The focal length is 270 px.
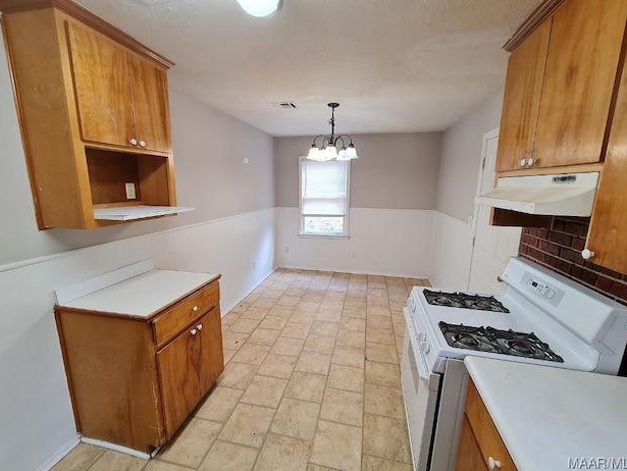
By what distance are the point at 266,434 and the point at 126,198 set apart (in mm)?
1842

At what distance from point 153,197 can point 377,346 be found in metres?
2.38

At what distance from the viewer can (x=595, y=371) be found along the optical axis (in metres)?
1.06

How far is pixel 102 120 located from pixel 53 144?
0.24m

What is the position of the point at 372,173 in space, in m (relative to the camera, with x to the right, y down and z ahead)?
(0.99, -1.03, 4.57)

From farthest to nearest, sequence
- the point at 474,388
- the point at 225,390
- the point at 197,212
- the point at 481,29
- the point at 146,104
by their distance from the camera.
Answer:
1. the point at 197,212
2. the point at 225,390
3. the point at 146,104
4. the point at 481,29
5. the point at 474,388

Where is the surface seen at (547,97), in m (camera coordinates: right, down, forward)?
(1.03, -0.61, 1.19)

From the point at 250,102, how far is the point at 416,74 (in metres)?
1.57

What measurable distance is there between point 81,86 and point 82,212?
0.61 metres

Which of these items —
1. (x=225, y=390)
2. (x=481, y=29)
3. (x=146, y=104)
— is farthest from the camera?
(x=225, y=390)

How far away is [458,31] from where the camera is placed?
1.43 metres

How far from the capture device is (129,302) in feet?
5.23

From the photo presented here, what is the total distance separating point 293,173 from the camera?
15.9 feet

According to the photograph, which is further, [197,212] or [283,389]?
[197,212]

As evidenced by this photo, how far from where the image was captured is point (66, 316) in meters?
1.54

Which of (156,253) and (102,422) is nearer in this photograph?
(102,422)

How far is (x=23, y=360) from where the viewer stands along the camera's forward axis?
1.42m

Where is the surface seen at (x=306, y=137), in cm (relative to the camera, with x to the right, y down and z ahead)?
(-12, -167, 465)

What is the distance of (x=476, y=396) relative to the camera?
107cm

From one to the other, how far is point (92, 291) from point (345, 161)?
386cm

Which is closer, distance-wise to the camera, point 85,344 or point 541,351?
point 541,351

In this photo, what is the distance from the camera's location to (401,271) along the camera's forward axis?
4745 mm

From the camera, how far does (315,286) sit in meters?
4.28
